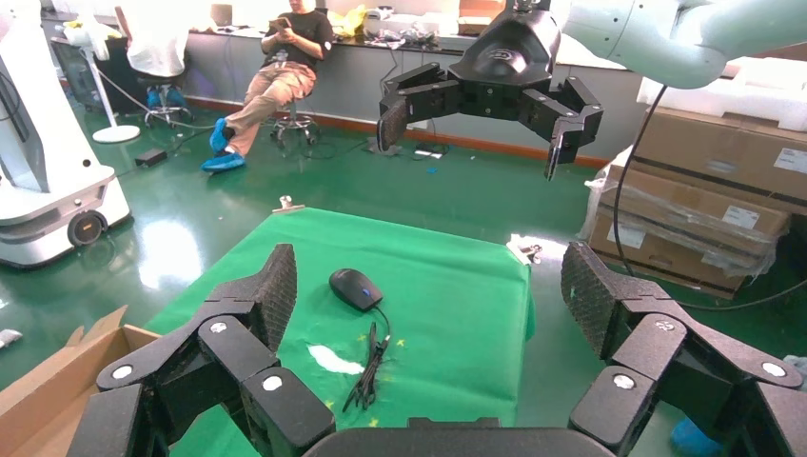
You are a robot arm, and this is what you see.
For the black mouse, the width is 0.06 meters.
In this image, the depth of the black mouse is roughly 0.72 meters.
